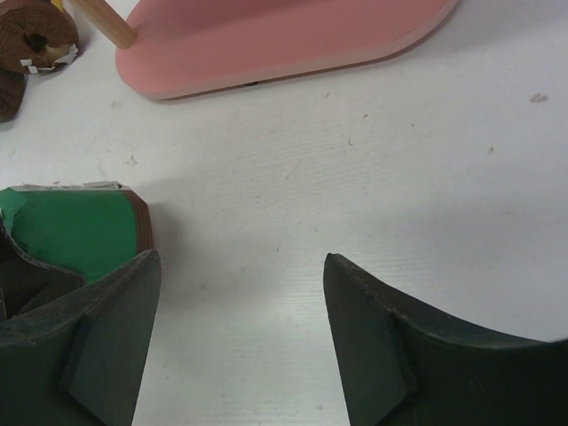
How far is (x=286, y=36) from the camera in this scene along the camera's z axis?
1.255ft

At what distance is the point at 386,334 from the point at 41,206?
0.285 metres

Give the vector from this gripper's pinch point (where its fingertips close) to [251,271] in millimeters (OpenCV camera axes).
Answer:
(-13, 35, 204)

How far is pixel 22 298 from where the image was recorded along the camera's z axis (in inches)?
9.27

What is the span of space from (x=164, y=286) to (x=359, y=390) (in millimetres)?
309

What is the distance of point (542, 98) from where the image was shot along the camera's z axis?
12.37 inches

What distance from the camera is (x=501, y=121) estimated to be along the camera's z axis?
0.319 m

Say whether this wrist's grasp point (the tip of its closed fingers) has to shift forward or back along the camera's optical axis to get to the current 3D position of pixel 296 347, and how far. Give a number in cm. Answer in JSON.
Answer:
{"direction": "forward", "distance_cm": 17.1}

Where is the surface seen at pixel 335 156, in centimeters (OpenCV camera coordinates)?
(4.6, -5.2, 35.8)

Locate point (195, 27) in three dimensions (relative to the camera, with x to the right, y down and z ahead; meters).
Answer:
(-0.101, -0.213, 0.430)

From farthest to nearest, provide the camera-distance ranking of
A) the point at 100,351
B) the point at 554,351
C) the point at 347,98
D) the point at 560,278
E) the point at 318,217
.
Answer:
1. the point at 347,98
2. the point at 318,217
3. the point at 560,278
4. the point at 100,351
5. the point at 554,351

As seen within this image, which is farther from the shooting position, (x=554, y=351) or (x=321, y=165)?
(x=321, y=165)

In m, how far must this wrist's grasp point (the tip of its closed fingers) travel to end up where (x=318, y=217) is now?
0.204

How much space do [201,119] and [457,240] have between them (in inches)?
11.16

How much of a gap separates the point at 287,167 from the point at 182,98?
170 mm

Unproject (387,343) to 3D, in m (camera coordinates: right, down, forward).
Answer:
(0.022, 0.028, 0.084)

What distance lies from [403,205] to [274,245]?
11.5cm

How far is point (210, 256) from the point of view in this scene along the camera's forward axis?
1.217ft

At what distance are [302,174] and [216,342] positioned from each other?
0.566 feet

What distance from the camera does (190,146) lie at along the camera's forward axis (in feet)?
1.377

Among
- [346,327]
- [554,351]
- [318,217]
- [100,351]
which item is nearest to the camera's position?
[554,351]

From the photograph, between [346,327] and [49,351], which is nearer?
[49,351]

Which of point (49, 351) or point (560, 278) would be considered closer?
point (49, 351)

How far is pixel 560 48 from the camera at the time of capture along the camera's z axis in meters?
0.321

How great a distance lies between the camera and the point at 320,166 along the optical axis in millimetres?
360

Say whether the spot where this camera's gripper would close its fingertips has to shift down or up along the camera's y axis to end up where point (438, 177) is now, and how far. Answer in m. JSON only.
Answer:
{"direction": "up", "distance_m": 0.046}

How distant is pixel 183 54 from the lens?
0.425 metres
